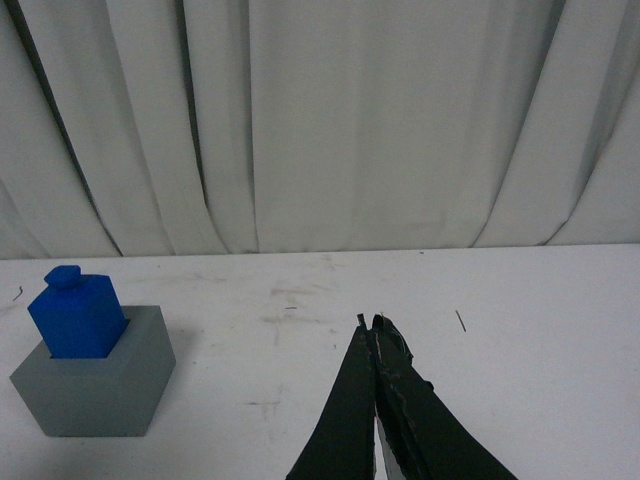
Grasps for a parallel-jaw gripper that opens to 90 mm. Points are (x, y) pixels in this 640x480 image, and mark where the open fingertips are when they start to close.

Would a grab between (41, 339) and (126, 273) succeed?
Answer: Yes

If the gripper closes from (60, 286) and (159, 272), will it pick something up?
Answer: No

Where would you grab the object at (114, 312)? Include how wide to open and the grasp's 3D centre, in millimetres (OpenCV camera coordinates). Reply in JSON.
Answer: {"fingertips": [[21, 307], [128, 294]], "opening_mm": 82, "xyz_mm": [-201, 46, 326]}

